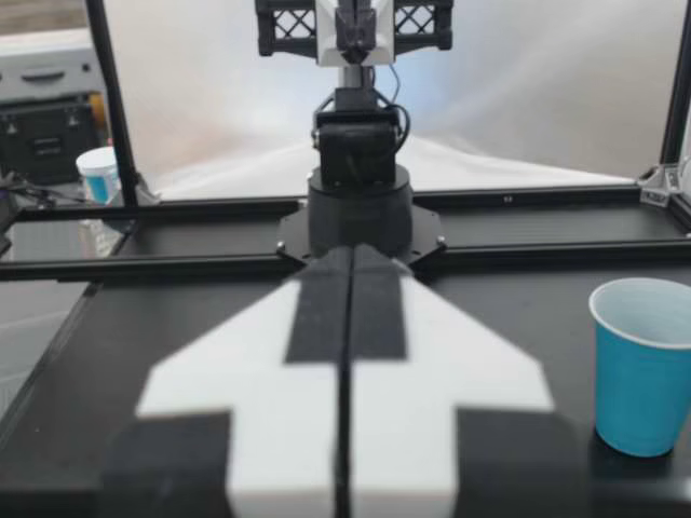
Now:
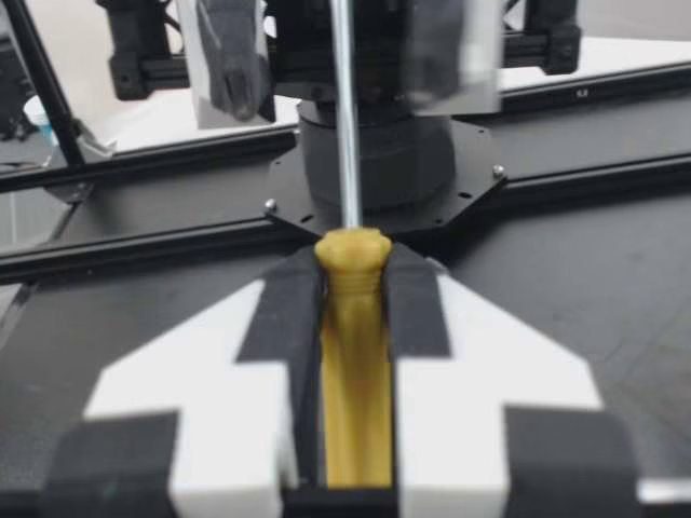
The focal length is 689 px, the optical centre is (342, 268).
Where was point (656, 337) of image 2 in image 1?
[528, 347]
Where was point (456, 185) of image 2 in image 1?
[411, 247]
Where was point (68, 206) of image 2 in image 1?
[121, 235]
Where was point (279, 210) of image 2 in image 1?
[286, 249]
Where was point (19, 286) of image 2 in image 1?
[88, 283]
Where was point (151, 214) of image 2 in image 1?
[188, 245]
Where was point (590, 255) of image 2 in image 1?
[495, 299]
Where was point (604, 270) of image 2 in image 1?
[502, 308]
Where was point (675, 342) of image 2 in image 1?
[538, 351]
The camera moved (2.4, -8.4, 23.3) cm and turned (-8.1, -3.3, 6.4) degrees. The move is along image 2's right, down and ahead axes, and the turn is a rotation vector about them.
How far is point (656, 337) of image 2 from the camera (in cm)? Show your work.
Same point in image 1: (528, 347)
Lens distortion: small
Without the rotation = (528, 347) rotated by (8.1, 3.3, -6.4) degrees = (573, 226)
Disparity in y = 226 - 337 = -111 px
Pixels from centre = 226 - 268 = -42 px
Depth = (focal length * move down - pixels from centre * move ahead) / disparity = (689 * (-8.4) - (-42) * 23.3) / (-111) = (-5787.6 - (-978.6)) / (-111) = -4809 / (-111) = 43.3 cm
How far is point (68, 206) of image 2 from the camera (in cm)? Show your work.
Same point in image 1: (121, 235)
Lens distortion: small
Without the rotation = (121, 235) rotated by (8.1, 3.3, -6.4) degrees = (153, 160)
Disparity in x = 153 - 68 = 85 px
Pixels from centre = 153 - 342 = -189 px
Depth = (focal length * move right - pixels from centre * move ahead) / disparity = (689 * 2.4 - (-189) * 23.3) / 85 = (1653.6 - (-4403.7)) / 85 = 6057.3 / 85 = 71.3 cm
